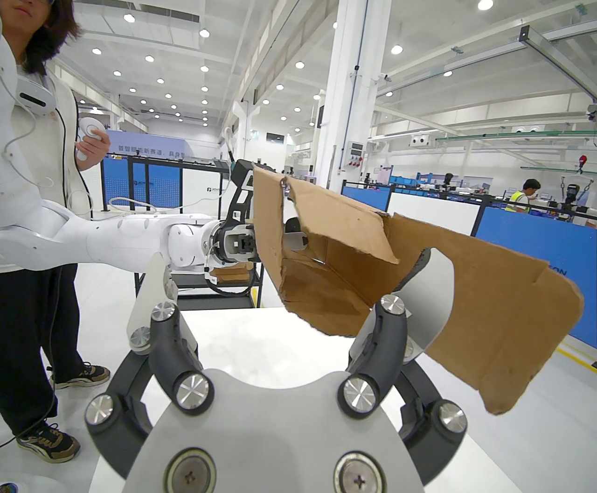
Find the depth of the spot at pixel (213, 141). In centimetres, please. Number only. 612.4
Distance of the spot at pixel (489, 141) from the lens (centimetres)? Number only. 420.6
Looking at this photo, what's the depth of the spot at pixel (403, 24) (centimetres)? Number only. 338.1
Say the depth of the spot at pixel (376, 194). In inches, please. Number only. 143.3
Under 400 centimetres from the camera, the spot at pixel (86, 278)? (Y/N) Y
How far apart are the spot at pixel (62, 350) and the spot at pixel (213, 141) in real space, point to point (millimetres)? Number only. 6214
